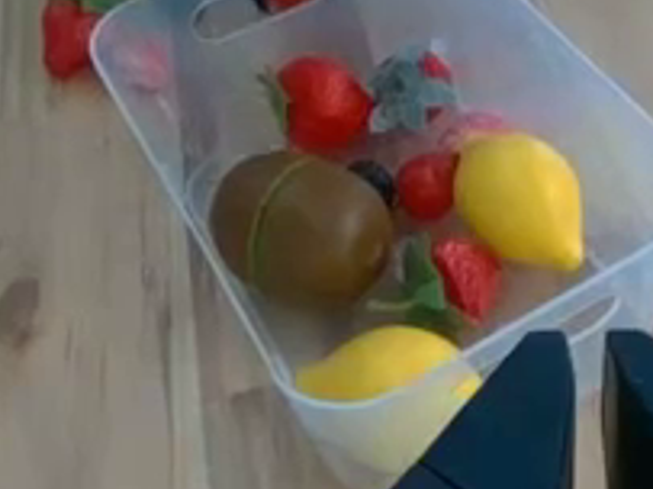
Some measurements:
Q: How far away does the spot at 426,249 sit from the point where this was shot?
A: That's 14.3 inches.
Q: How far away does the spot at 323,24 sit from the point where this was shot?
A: That's 16.9 inches.
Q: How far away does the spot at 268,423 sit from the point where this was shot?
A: That's 14.6 inches.
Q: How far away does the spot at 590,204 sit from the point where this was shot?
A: That's 14.5 inches.
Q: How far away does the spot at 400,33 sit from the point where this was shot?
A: That's 17.5 inches.
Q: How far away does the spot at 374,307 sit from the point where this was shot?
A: That's 14.6 inches.
